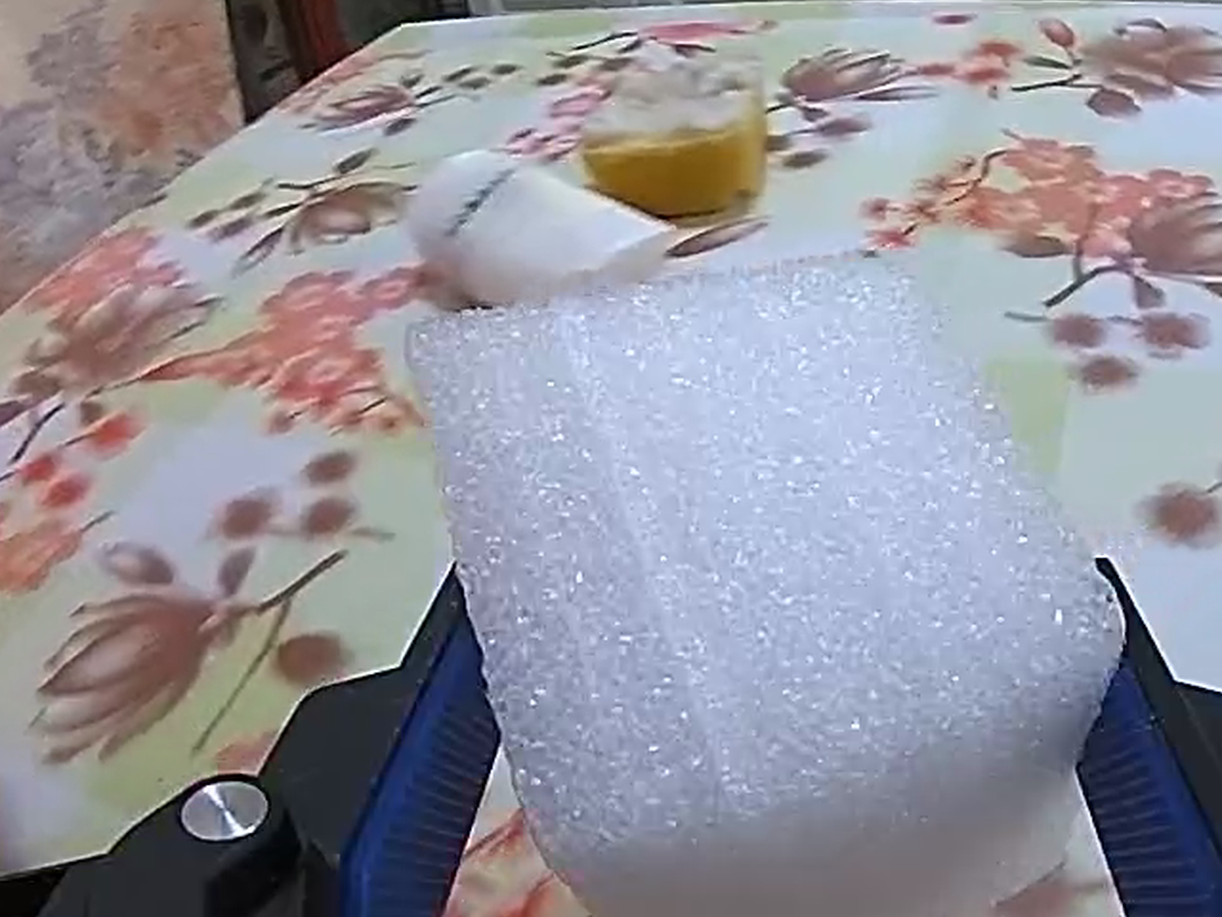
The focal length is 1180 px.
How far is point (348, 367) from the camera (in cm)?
31.5
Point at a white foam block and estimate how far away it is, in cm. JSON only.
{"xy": [793, 625], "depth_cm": 9.4}
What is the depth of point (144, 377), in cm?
32.8
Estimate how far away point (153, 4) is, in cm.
71.7
